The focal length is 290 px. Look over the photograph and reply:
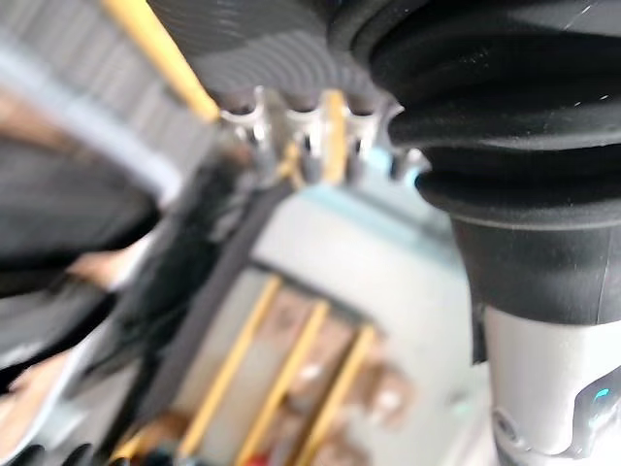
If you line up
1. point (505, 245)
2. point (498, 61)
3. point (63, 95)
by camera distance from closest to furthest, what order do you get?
point (498, 61) < point (505, 245) < point (63, 95)

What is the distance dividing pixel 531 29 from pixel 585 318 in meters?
0.06

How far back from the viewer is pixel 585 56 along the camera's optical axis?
0.04 m

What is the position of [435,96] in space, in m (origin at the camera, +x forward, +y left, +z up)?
(0.060, -0.024, 0.029)

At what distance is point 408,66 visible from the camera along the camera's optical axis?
60 millimetres

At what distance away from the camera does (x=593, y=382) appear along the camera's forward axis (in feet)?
0.24

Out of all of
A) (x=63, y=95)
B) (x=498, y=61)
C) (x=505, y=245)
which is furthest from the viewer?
(x=63, y=95)

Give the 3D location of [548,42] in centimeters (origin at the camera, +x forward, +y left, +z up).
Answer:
(4.4, -3.5, 3.0)

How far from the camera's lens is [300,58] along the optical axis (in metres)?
0.08

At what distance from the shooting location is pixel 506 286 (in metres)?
0.07

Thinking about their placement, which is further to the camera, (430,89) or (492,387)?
(492,387)

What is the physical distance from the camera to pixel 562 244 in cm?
6.2

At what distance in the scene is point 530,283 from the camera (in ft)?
0.23

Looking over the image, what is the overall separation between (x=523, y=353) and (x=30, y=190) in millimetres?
367

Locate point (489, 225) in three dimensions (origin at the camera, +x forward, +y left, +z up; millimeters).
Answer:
(69, -40, 4)

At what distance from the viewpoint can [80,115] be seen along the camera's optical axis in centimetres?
27.4

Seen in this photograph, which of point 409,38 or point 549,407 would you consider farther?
point 549,407

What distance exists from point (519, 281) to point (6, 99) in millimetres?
328

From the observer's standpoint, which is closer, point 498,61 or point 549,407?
point 498,61

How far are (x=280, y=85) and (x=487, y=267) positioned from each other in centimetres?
7.9

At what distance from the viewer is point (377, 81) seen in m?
0.07

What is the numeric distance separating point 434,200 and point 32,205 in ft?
1.15
